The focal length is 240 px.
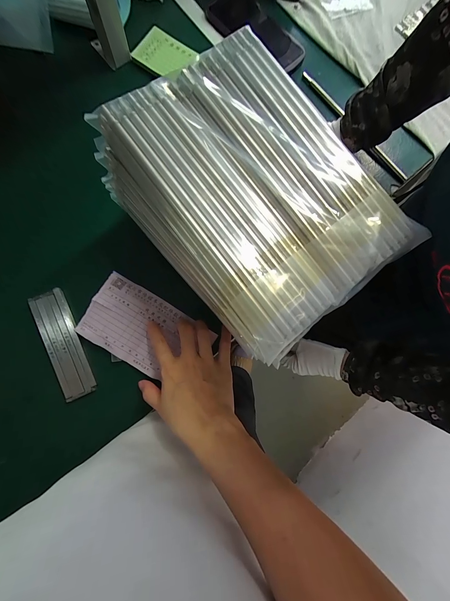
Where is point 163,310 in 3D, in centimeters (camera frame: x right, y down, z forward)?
(-8.6, 1.4, 33.5)

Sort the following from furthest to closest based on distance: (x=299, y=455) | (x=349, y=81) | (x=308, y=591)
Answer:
1. (x=299, y=455)
2. (x=349, y=81)
3. (x=308, y=591)

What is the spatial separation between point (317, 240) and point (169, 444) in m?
0.26

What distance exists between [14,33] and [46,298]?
37.9 cm

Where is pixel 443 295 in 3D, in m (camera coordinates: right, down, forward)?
(0.188, -0.005, 0.206)

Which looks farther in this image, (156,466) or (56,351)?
(56,351)

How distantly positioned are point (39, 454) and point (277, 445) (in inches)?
40.38

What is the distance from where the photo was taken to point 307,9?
0.42 meters

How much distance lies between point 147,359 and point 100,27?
1.507 feet

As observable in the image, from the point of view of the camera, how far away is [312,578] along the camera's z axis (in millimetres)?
144

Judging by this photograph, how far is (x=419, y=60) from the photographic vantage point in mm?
247

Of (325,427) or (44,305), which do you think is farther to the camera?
(325,427)

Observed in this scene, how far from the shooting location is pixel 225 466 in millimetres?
202

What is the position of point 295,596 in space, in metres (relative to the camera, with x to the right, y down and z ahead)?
(0.043, 0.179, 0.146)

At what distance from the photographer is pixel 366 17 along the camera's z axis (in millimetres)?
432

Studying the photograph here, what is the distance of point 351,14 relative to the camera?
1.406 ft

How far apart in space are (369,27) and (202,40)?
303 mm

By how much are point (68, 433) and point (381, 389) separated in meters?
0.42

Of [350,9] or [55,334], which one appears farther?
[350,9]

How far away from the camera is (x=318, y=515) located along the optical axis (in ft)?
0.57

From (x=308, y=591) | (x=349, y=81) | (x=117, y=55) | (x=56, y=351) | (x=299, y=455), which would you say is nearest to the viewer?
(x=308, y=591)

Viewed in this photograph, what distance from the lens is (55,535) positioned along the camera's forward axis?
14.0cm

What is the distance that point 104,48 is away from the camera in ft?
1.17
